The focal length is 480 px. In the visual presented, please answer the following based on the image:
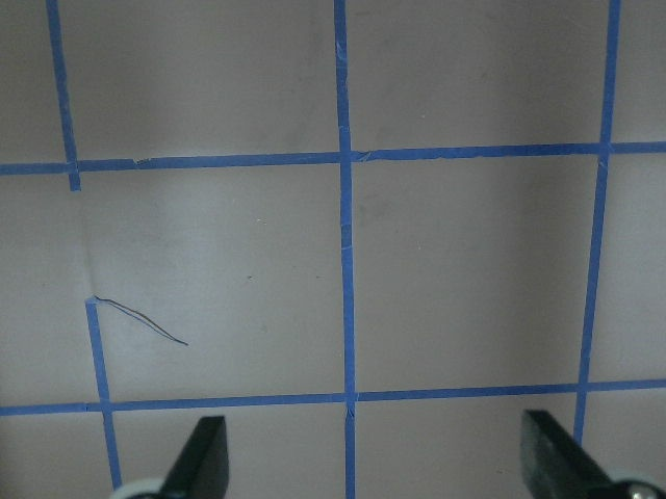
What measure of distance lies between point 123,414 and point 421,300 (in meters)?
0.32

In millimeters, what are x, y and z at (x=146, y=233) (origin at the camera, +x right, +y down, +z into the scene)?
(-176, -15, 450)

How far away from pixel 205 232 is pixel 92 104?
0.484 feet

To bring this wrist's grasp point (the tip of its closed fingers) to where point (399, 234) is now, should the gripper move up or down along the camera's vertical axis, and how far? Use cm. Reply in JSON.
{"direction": "up", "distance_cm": 7.2}

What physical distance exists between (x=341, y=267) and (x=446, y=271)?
10.1 cm

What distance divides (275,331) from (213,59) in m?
0.26

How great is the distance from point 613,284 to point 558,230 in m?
0.08

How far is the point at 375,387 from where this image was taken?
19.27 inches

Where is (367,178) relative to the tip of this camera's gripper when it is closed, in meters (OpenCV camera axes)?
(0.018, -0.123, 0.284)

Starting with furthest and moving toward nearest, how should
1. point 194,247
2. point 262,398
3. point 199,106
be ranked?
point 262,398 > point 194,247 > point 199,106

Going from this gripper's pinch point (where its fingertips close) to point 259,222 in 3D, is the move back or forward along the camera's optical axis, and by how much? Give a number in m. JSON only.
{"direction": "forward", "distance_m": 0.290}

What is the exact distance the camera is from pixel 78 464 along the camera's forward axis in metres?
0.50

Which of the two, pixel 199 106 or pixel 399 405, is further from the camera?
pixel 399 405

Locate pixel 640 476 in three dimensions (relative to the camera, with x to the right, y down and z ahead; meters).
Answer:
(0.331, 0.247, 0.521)

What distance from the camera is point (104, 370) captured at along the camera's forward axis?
1.569 feet

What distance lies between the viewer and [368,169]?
0.44 meters

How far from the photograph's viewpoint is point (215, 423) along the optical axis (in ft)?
0.46

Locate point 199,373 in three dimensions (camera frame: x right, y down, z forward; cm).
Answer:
(-13.5, 12.4, 48.1)

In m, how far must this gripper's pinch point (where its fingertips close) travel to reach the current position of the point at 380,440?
0.37

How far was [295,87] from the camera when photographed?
425 millimetres

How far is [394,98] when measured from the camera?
0.43 meters

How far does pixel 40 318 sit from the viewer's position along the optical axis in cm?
46.5

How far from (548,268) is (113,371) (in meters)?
0.44

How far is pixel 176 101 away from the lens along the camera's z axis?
1.395 feet

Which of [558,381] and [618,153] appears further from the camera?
[558,381]

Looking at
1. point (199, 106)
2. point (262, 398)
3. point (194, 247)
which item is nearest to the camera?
point (199, 106)
